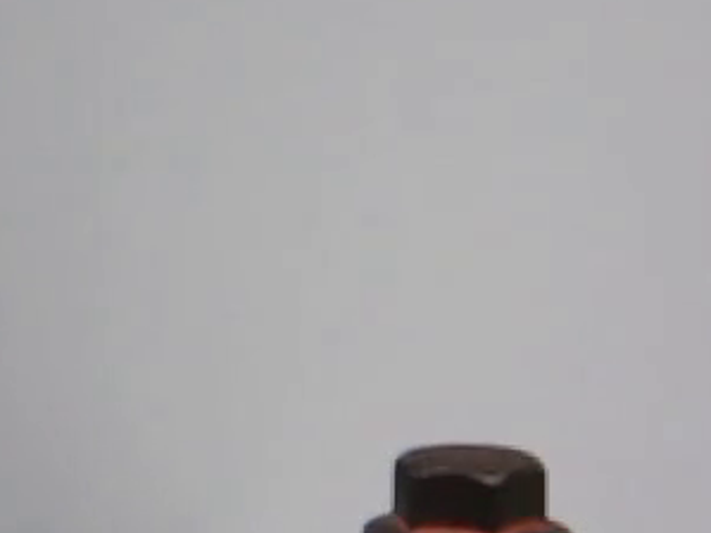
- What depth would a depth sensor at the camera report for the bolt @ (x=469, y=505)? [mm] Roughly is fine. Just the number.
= 105
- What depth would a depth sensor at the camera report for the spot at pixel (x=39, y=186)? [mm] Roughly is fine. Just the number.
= 890
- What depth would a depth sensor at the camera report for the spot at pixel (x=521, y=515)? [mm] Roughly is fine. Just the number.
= 107
